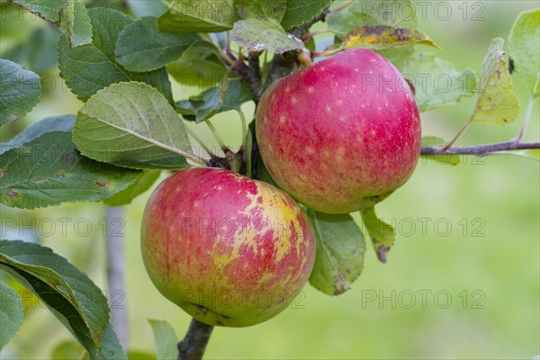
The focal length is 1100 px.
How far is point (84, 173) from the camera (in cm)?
47.7
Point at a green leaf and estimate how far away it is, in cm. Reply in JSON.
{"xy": [131, 129], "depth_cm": 47.4}
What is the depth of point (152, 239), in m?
0.483
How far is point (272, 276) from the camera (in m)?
0.474
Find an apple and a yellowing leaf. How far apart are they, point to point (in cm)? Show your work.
Apple: at (226, 246), depth ≈ 46.5 cm
Yellowing leaf: at (384, 38), depth ≈ 47.4 cm
Difference in the image plane ≈ 11.2 cm
Depth difference = 47.4 - 46.5 = 0.9 cm
Total distance = √(difference in the image plane² + depth difference²) = √(11.2² + 0.9²) = 11.2 cm
